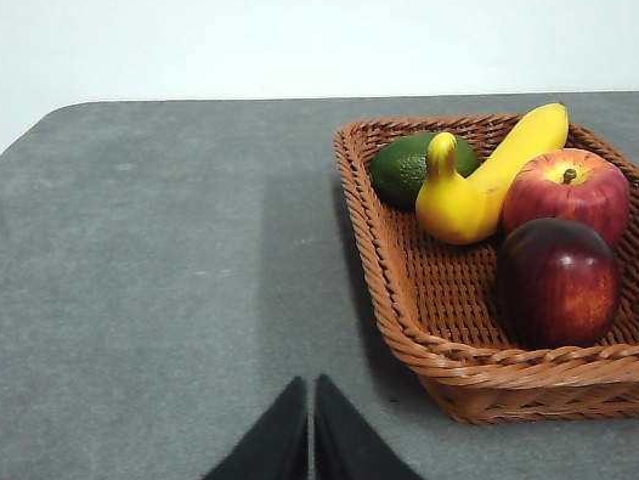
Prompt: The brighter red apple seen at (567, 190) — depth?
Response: 0.316 m.

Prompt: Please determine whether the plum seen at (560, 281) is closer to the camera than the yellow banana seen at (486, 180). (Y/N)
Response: Y.

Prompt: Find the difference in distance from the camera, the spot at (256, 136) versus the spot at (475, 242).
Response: 0.238 m.

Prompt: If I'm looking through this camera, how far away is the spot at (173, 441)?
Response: 0.252 m.

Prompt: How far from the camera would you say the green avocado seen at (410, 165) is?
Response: 0.400 m.

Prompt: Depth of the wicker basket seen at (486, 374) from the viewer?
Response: 0.208 m.

